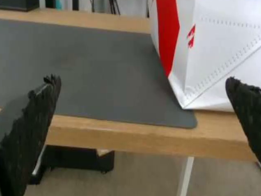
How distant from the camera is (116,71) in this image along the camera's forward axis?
0.39 metres

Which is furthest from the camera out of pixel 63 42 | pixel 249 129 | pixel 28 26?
pixel 28 26

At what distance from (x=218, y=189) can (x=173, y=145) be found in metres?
1.18

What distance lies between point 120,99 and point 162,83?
92 mm

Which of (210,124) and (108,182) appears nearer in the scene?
(210,124)

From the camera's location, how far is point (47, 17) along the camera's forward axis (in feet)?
2.24

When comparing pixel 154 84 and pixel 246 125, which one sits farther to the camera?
pixel 154 84

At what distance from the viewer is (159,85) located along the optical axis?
0.35m

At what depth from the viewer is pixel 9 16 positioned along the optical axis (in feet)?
2.15

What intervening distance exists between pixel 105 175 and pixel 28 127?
1.24 m

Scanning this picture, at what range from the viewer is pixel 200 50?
0.860ft

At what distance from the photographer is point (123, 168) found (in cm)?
134.2

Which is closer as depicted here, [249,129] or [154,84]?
[249,129]

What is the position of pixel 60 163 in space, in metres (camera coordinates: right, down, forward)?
(-0.430, 0.303, 1.248)

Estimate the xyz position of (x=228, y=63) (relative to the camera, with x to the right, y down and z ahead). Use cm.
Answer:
(12.9, -3.4, 26.3)

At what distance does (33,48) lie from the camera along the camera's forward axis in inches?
17.70

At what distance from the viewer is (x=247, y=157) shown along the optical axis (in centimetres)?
26.2

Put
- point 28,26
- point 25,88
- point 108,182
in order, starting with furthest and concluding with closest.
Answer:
point 108,182
point 28,26
point 25,88

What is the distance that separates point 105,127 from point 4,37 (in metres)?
0.39

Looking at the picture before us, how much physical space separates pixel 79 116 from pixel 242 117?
20.5cm

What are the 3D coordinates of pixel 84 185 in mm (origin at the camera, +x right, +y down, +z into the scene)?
(-277, 389, 1210)

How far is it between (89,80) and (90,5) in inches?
68.40

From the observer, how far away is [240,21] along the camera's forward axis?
0.25m
